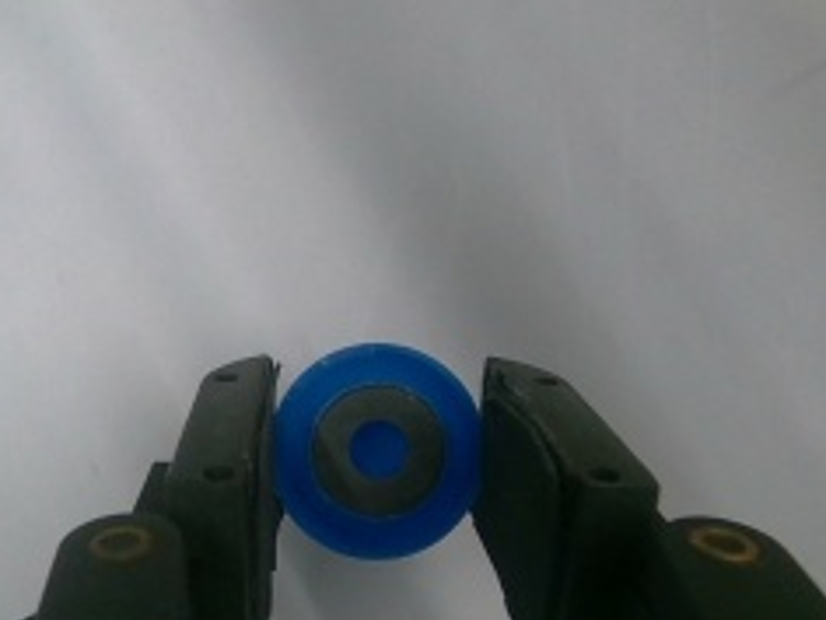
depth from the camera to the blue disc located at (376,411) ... 0.090 metres
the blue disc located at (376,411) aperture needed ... 0.024 metres
